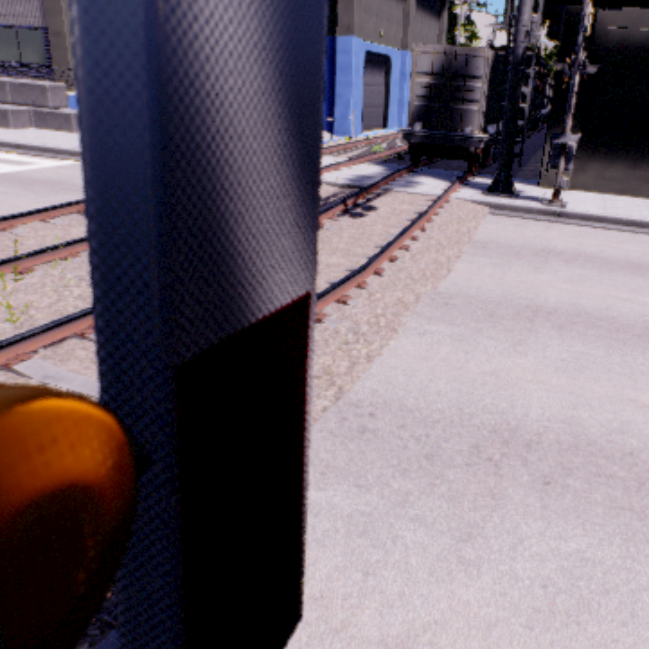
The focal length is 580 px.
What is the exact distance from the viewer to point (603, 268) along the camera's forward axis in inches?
422

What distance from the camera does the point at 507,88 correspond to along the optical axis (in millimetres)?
15330

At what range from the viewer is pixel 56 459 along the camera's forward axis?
36cm

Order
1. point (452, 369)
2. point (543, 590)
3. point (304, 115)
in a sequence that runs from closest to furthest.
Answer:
point (304, 115), point (543, 590), point (452, 369)

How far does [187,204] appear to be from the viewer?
0.41 metres

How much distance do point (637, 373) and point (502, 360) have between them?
1.70 m

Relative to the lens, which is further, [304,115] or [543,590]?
[543,590]

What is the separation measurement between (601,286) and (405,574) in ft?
24.9

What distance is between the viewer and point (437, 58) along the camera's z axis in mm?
17860

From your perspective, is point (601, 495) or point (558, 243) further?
point (558, 243)

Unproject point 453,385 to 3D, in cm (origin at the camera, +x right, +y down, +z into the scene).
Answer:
(151, 69, 644)

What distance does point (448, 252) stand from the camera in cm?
1128

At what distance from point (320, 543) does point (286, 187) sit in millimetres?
4158

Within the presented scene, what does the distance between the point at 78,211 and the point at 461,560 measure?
36.5 feet

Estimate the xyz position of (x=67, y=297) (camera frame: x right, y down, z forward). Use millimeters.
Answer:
(-3413, -396, 8584)

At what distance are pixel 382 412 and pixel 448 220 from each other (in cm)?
860

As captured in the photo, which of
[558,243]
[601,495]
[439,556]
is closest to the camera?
[439,556]

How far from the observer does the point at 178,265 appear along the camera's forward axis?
1.37 feet

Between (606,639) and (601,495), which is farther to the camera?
(601,495)

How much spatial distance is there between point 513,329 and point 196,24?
8.02 metres

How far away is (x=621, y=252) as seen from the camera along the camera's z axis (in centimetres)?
1188

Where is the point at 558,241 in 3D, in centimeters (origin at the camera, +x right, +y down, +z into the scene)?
(545, -193, 1257)

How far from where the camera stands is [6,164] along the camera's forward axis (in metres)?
18.9
